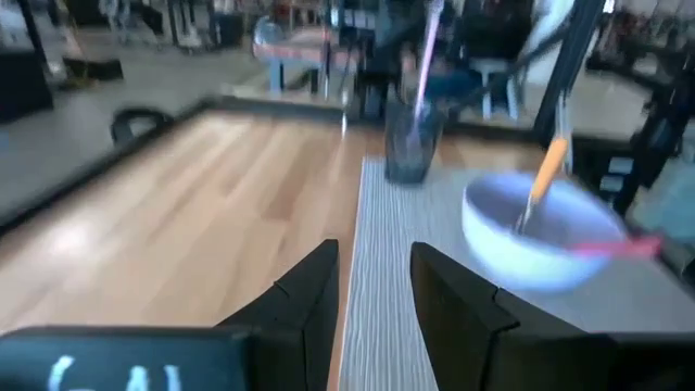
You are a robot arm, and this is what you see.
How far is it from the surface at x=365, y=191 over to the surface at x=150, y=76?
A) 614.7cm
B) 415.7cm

B

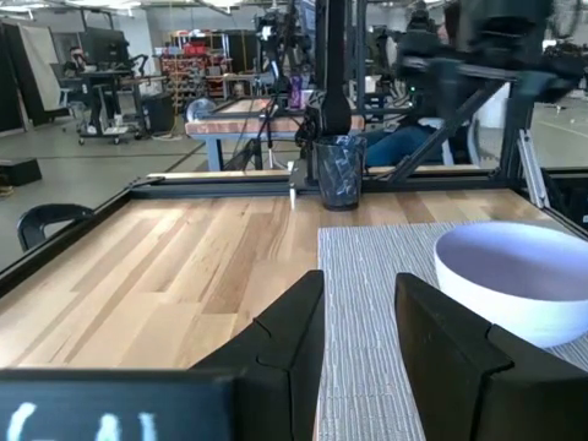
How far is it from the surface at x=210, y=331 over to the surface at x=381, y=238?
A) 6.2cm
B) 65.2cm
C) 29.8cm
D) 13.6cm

C

